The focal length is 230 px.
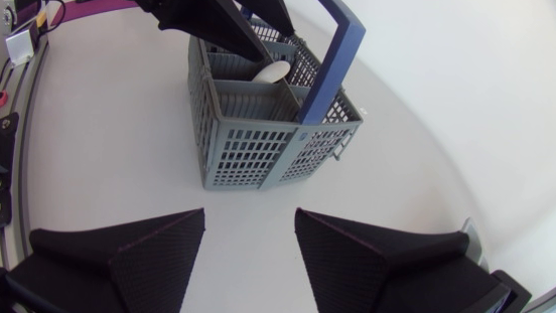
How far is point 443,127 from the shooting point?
1.870 feet

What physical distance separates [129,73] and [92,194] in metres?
0.223

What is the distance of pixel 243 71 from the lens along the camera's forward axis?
0.985 ft

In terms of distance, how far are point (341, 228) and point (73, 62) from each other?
48.9 cm

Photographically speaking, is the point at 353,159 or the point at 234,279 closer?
the point at 234,279

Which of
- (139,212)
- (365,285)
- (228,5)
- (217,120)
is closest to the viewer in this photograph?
(365,285)

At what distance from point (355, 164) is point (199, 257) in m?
0.276

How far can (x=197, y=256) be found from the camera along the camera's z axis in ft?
0.657

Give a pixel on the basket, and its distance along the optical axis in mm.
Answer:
[262,136], 192 mm

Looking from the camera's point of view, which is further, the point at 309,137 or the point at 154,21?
the point at 154,21

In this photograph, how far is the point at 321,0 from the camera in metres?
0.141

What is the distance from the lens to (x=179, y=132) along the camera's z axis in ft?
0.910

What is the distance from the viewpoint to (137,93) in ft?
0.946

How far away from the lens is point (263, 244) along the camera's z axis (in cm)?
23.4

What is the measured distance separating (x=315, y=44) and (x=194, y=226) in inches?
26.72

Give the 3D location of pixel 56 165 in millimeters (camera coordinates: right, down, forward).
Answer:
(-263, 12, 178)

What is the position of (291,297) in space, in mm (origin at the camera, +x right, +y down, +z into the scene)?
(18, 147, 208)

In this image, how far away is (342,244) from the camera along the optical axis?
0.226 feet
